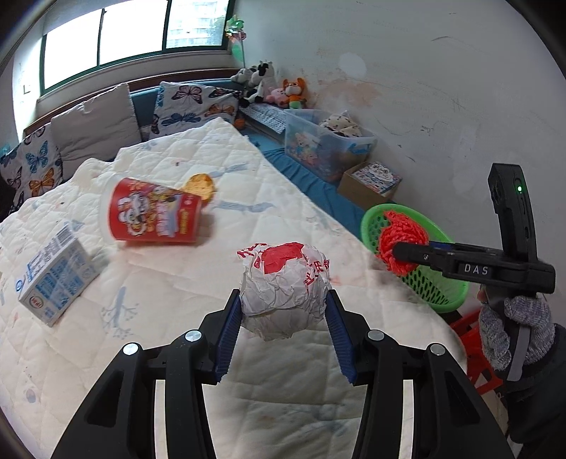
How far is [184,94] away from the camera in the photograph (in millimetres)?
1125

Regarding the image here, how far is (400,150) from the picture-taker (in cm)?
89.3

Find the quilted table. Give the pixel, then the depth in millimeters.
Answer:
[248, 371], 157 millimeters

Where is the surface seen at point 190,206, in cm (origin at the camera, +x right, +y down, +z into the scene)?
(-9.9, -2.5, 21.7)

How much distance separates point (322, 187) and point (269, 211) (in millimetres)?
696

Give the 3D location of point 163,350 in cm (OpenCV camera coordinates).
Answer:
(-4.7, 4.7, 6.7)

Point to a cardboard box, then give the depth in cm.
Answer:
(372, 184), 91.5 cm

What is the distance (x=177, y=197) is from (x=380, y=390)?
0.777ft

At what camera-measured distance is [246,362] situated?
0.16 m

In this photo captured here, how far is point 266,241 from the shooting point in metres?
0.27

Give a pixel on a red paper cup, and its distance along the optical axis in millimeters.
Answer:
[152, 215], 199 millimeters

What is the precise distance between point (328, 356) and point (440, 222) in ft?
3.19

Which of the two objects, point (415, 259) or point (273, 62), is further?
point (273, 62)

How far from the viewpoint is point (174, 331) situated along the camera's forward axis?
0.17m

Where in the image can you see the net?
[402,240]

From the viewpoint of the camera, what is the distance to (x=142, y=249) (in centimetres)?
22.8

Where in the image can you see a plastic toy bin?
[326,145]

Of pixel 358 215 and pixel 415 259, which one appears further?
pixel 358 215

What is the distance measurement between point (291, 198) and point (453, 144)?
847mm

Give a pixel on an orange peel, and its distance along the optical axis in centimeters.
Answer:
(202,185), 31.6 centimeters

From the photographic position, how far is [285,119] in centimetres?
104.9

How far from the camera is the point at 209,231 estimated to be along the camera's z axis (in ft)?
0.87
